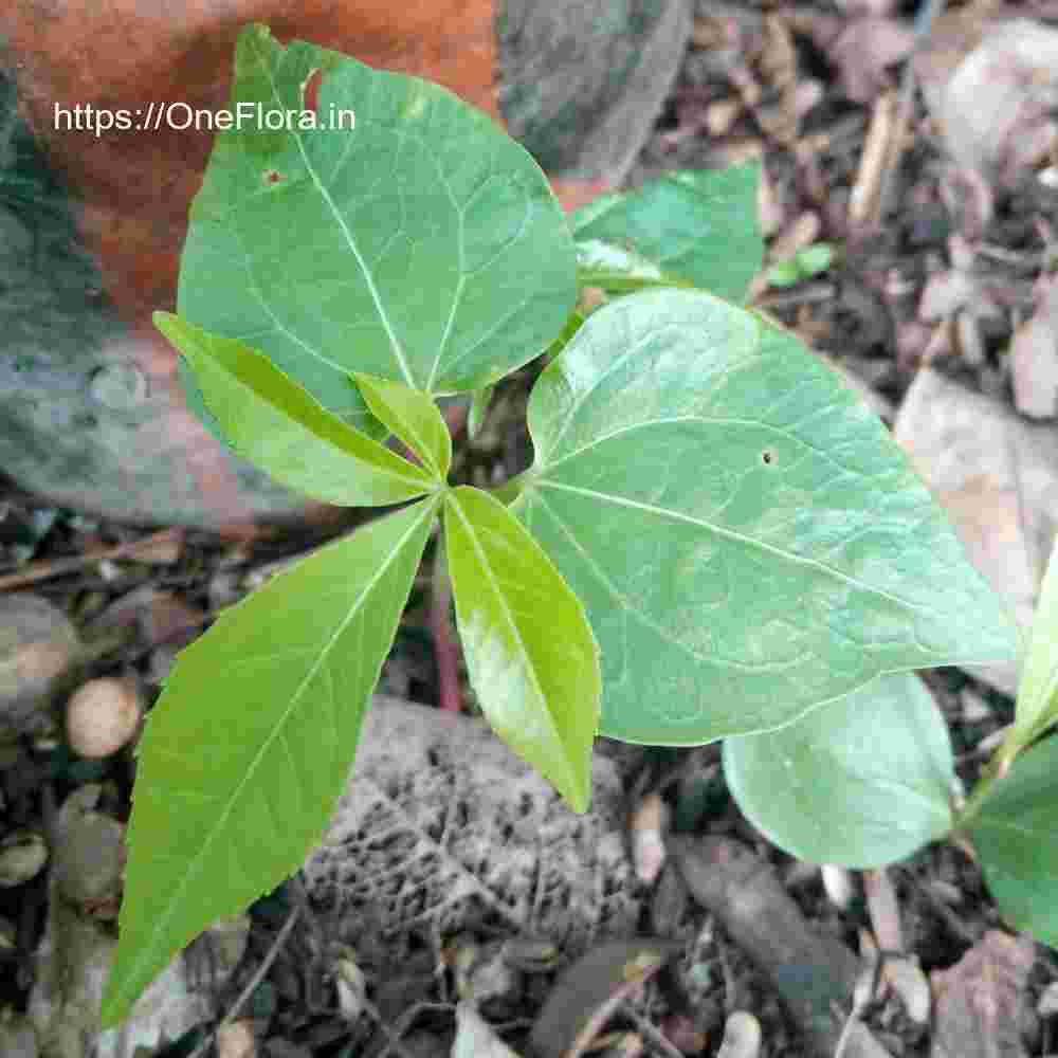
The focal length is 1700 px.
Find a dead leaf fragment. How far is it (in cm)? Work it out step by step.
Pixel: (649, 838)
Opposite edges: (645, 885), (652, 794)
Apparent size = sqrt((652 - 645)^2 + (885 - 794)^2) = 91 px
Real size ≈ 1.2 cm
Distance = focal length * real size / apparent size = 1700 * 1.2 / 91 = 22.4 cm
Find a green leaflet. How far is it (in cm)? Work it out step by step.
Pixel: (255, 740)
Opposite edges: (103, 1019), (433, 498)
Apparent size = sqrt((433 - 103)^2 + (1019 - 498)^2) = 617 px
Real size ≈ 6.0 cm
Distance = focal length * real size / apparent size = 1700 * 6.0 / 617 = 16.5 cm
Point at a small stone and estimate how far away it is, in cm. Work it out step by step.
Pixel: (103, 716)
Opposite edges: (76, 752), (131, 679)
Apparent size = sqrt((131 - 76)^2 + (752 - 679)^2) = 91 px
Real size ≈ 1.2 cm
Distance = focal length * real size / apparent size = 1700 * 1.2 / 91 = 22.4 cm
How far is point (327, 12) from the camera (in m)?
0.178
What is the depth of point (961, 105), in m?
0.284
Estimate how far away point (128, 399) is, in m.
0.212
